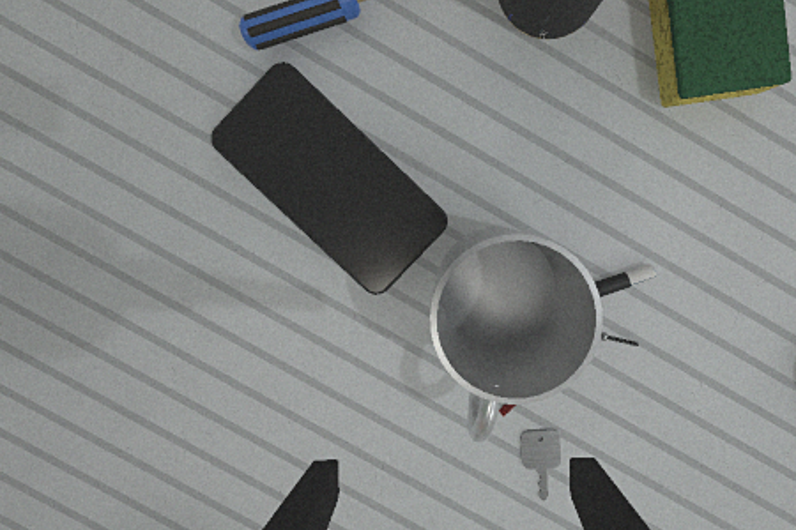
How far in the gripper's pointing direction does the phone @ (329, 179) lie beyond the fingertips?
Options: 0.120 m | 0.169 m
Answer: 0.169 m
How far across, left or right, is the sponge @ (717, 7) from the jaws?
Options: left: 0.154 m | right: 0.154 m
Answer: right: 0.154 m
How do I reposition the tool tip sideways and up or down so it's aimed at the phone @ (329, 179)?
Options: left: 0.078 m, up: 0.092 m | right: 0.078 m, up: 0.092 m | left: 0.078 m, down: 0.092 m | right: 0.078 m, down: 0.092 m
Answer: left: 0.078 m, up: 0.092 m
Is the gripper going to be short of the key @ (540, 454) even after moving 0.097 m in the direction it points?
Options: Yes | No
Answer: Yes
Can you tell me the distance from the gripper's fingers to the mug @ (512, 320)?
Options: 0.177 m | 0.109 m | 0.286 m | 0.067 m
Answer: 0.177 m
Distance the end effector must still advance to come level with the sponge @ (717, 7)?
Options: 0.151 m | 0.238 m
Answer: 0.151 m
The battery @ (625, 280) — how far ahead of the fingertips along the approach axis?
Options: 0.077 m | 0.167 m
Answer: 0.167 m
